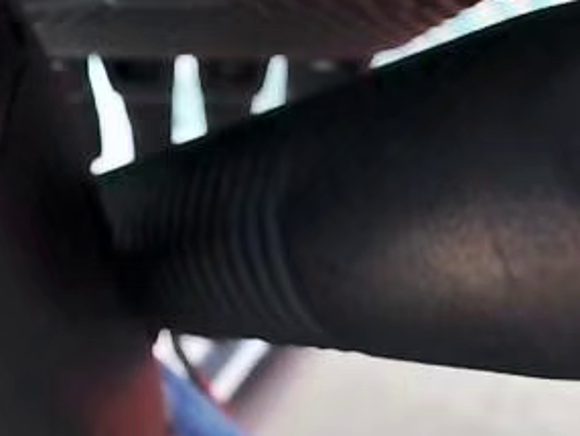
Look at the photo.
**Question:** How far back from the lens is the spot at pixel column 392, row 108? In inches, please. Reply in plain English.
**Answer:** Depth: 3 in.

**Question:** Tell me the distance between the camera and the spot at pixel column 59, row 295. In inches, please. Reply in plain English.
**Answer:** It's 3 in away.

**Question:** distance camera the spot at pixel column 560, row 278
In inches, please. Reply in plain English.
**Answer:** Close to 3 in.

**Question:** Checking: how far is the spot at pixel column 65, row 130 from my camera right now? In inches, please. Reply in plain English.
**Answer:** Estimated at 3 in.

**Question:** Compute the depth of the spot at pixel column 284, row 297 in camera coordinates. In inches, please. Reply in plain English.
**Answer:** The depth is 3 in.

